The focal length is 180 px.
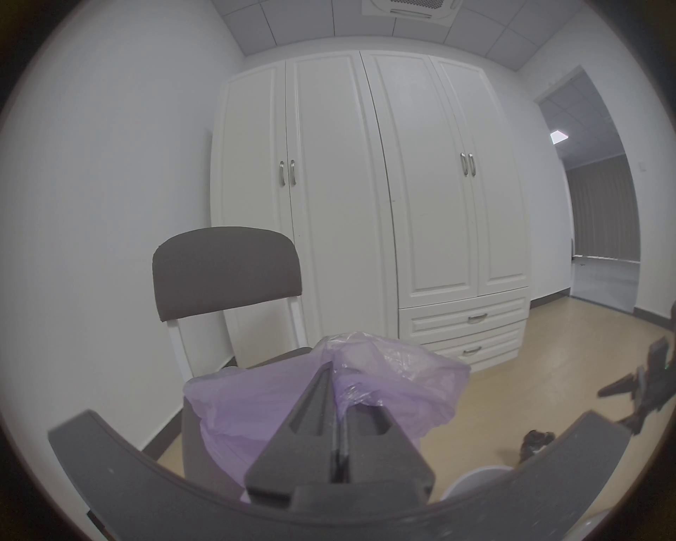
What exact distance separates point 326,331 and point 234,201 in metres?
0.70

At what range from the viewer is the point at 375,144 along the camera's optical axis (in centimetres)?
65.6

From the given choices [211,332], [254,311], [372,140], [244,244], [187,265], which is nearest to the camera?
[187,265]

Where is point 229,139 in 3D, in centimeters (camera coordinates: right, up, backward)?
(-51.9, 62.7, -67.2)

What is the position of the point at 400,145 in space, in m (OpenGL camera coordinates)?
(0.265, 0.529, -0.651)

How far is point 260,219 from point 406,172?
2.085ft

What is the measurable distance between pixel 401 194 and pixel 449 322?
0.59 m

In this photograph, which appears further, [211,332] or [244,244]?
[211,332]

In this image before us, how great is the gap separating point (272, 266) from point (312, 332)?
40.5cm

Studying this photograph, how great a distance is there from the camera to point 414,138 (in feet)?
2.11

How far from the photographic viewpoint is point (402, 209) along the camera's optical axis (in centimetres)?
68.6

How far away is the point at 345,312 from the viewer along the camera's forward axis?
0.75 m

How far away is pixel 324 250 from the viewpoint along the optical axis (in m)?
0.72

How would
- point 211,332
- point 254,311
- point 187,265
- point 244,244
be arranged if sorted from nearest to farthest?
point 187,265 → point 244,244 → point 254,311 → point 211,332

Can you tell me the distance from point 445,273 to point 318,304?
55.5 cm

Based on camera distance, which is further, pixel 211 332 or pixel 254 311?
pixel 211 332

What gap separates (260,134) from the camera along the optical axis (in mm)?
666

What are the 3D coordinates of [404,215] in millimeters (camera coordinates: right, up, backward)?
(268, 225, -689)

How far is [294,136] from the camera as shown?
663 millimetres

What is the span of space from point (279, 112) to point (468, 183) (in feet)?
2.99

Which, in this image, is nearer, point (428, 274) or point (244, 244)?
point (244, 244)

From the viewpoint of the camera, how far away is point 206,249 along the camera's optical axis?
37.4cm

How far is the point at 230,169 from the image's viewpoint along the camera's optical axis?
0.69 meters
